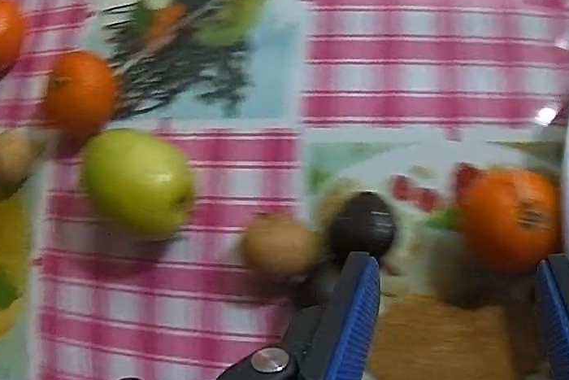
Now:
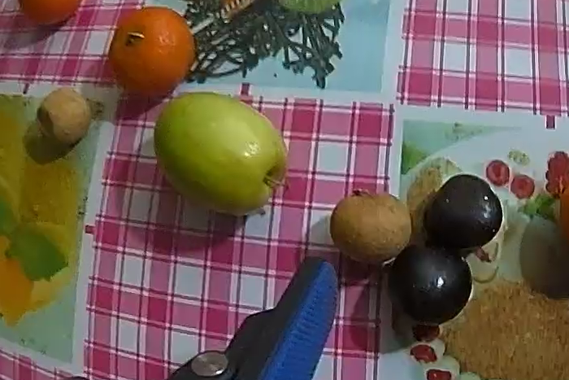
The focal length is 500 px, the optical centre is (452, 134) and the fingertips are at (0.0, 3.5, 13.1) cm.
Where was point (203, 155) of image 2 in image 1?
[118, 187]
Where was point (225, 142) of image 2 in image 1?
[136, 174]
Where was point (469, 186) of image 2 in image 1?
[365, 203]
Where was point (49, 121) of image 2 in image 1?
out of view
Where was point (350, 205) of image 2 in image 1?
[253, 227]
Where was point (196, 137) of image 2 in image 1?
[111, 171]
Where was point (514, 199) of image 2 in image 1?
[419, 213]
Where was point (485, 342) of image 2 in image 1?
[399, 355]
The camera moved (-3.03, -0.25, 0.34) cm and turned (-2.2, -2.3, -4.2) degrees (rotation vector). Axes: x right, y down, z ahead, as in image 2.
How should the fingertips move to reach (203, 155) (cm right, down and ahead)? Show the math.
In image 1: (118, 187)
Lens distortion: too large to triangulate
Estimated depth ≈ 14.6 cm
Right of the camera ≈ -8.0 cm
Down from the camera ≈ 0.7 cm
Offset = (right, down, depth) − fingertips = (-8.0, 0.7, 14.6) − (0.0, 3.5, 13.1) = (-8.0, -2.8, 1.5) cm
Between the fingers? no
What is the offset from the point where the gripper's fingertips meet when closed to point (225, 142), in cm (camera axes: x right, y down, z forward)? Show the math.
In image 1: (136, 174)
Lens distortion: too large to triangulate
Estimated depth ≈ 14.8 cm
Right of the camera ≈ -7.2 cm
Down from the camera ≈ 0.3 cm
Offset = (right, down, depth) − fingertips = (-7.2, 0.3, 14.8) − (0.0, 3.5, 13.1) = (-7.2, -3.2, 1.7) cm
Between the fingers? no
